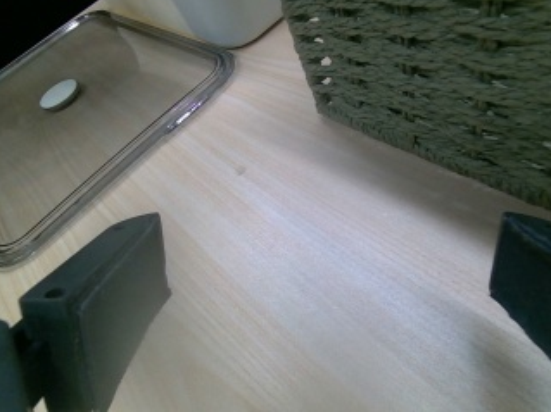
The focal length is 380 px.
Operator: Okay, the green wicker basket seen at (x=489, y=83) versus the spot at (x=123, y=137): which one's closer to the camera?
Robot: the green wicker basket seen at (x=489, y=83)
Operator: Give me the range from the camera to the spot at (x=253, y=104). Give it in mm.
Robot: 230 mm
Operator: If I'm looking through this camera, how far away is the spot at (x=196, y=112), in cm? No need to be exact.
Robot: 25 cm
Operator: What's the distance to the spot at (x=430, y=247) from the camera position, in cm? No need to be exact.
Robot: 14 cm
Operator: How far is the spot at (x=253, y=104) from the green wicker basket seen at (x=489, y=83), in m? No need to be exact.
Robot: 0.15 m
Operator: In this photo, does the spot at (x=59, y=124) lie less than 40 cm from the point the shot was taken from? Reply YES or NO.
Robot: YES
